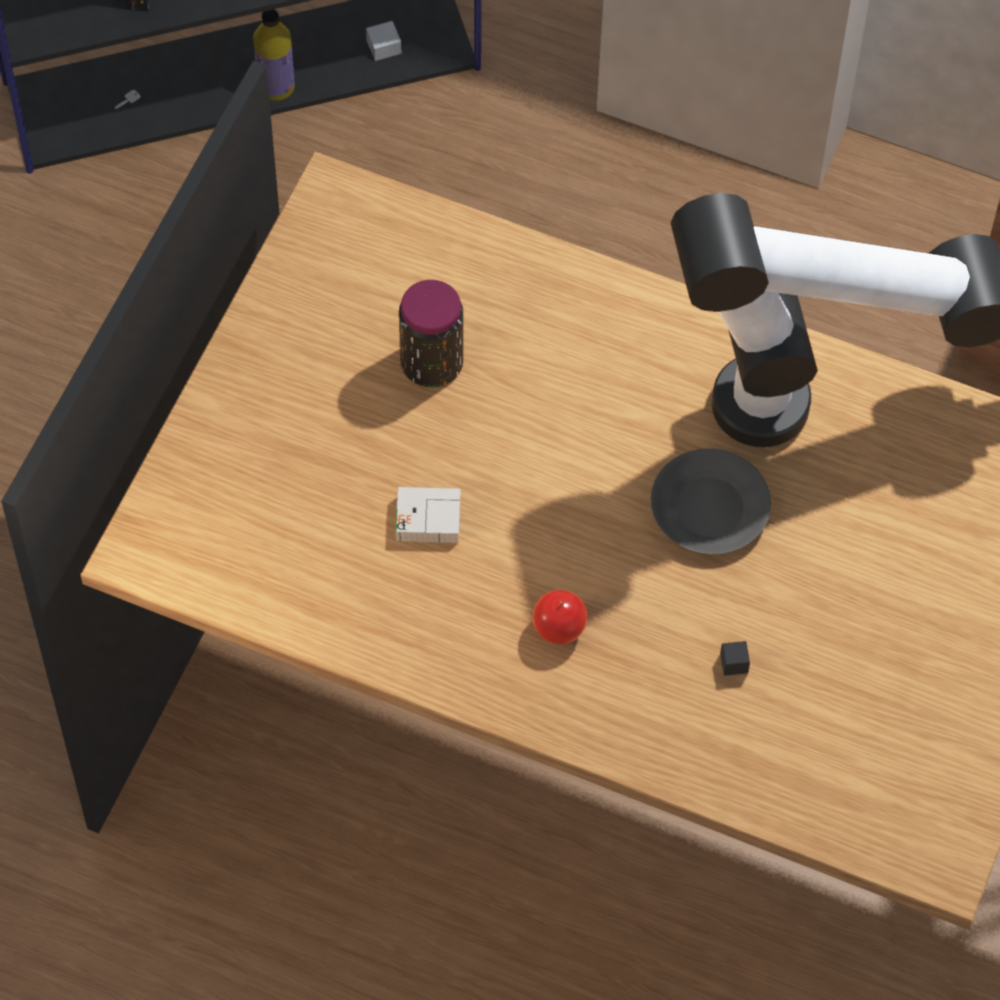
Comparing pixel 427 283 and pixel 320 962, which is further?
pixel 320 962

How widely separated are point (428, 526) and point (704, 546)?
0.363m

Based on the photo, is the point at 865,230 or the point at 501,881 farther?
the point at 865,230

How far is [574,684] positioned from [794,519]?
1.251ft

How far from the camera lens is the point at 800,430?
14.021 feet

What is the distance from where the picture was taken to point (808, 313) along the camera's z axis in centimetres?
544.6

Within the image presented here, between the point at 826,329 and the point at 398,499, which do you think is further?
the point at 826,329

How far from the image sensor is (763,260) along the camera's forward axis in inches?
154.70

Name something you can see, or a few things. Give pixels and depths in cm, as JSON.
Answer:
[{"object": "jar", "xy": [431, 333], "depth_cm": 418.8}, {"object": "plate", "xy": [710, 501], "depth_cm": 422.3}]

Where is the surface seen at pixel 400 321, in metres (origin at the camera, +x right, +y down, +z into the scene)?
(-0.131, -0.236, 4.207)

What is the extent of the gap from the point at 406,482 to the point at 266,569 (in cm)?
22.4

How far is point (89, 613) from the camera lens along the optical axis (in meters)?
4.509

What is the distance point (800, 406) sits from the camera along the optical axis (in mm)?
4259

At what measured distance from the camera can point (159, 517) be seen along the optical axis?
4.207m

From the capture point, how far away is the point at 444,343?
4.210m

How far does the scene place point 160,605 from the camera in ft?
13.603

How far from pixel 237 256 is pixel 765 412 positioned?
836 mm

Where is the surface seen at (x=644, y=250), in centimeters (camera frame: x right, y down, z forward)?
(25.0, -43.1, 550.5)
